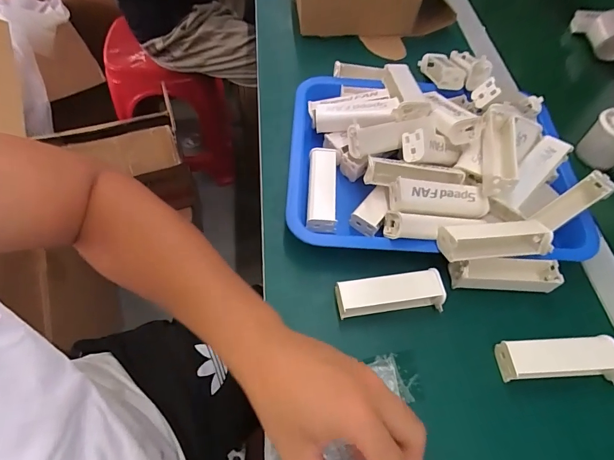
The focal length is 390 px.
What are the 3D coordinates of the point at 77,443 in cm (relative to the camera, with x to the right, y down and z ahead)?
(-15.3, 14.2, 25.7)

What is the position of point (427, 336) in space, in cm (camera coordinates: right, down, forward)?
(12.0, 10.6, 38.7)

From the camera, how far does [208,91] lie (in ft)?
3.466

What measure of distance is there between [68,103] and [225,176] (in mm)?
514

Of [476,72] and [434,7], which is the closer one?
[476,72]

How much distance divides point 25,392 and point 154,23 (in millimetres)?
1055

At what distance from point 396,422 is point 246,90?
37.75 inches

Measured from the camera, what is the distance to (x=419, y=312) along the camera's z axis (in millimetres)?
391

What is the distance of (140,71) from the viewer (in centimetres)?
99.4

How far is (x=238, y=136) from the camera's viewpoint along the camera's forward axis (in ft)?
3.984

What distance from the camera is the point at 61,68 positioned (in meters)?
1.193

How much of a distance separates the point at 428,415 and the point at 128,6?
1116 millimetres

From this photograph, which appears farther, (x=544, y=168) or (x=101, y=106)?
(x=101, y=106)

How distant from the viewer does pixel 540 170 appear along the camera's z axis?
40.6 cm

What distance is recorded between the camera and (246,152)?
4.165 feet

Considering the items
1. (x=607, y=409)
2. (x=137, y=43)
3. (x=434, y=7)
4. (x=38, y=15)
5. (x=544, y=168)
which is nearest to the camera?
(x=607, y=409)

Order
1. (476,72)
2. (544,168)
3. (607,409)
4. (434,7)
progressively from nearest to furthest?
(607,409), (544,168), (476,72), (434,7)

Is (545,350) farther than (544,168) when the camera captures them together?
No

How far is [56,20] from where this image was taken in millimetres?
1116

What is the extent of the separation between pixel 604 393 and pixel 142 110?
1152 mm

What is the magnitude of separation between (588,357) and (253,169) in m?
1.119

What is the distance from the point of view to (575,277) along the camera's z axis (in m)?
0.391

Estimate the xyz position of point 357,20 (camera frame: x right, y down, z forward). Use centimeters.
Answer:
(7.8, -32.2, 59.3)
